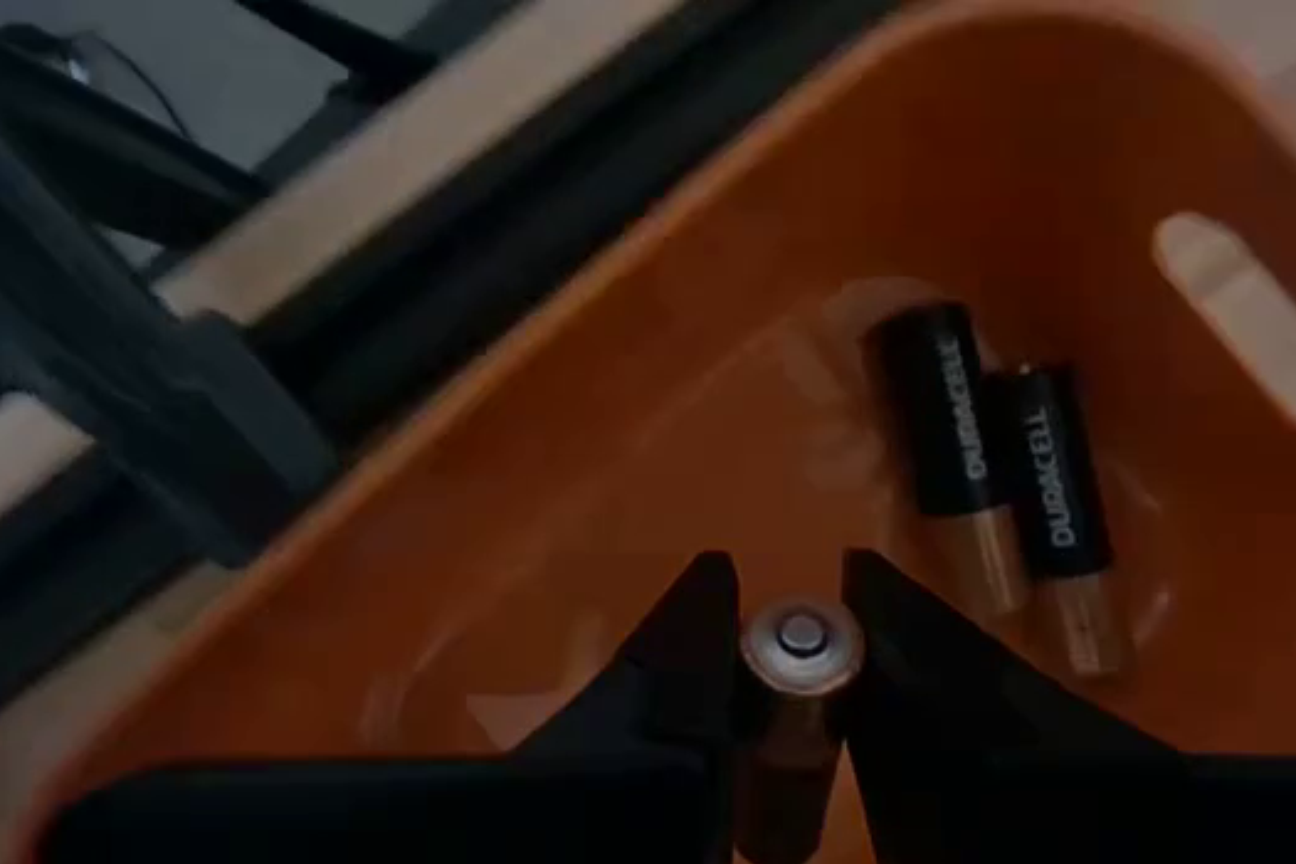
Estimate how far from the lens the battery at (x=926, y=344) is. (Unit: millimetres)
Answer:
124 millimetres
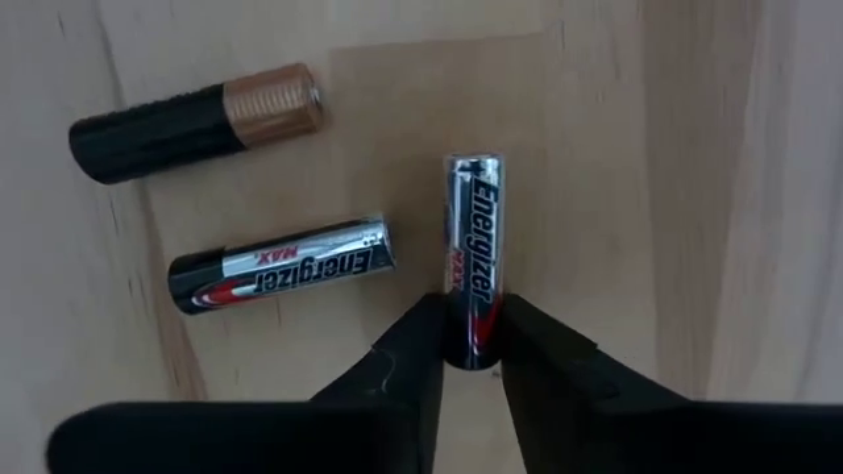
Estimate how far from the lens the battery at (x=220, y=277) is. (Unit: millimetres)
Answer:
91 millimetres
